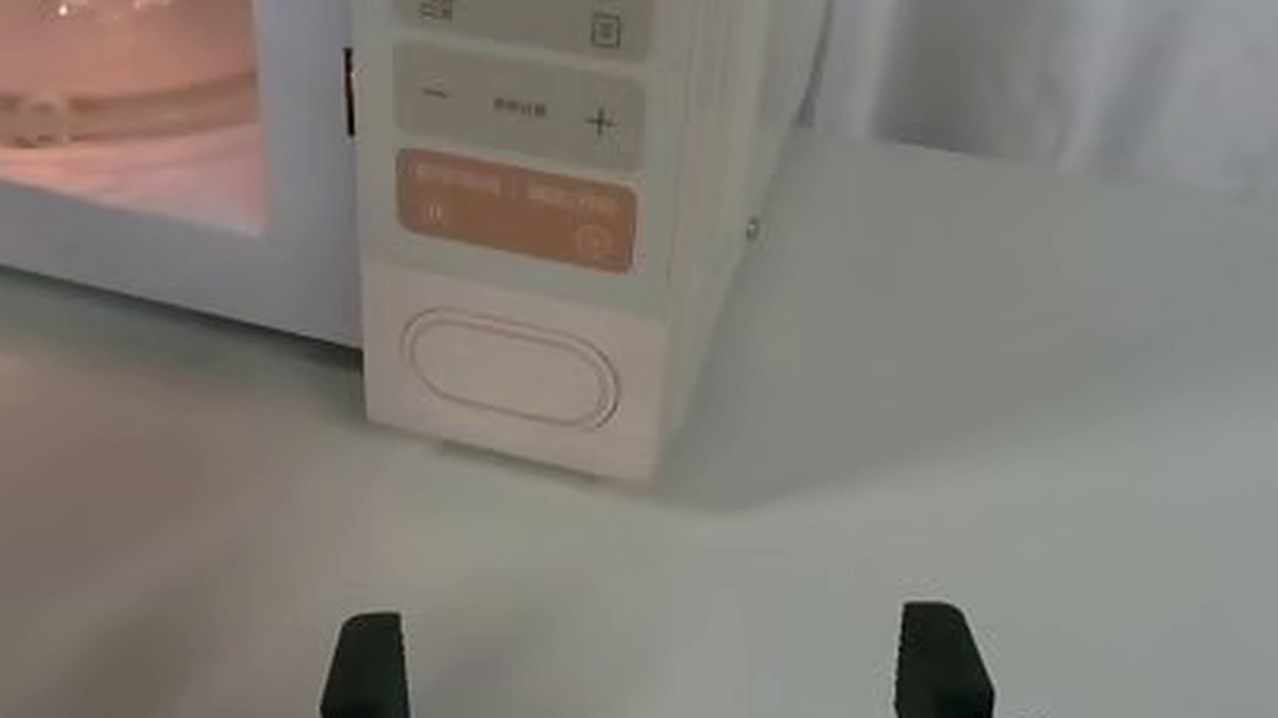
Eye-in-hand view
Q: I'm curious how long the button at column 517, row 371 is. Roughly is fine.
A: Probably 6 cm.
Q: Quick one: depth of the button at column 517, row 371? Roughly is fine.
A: It's about 32 cm away.
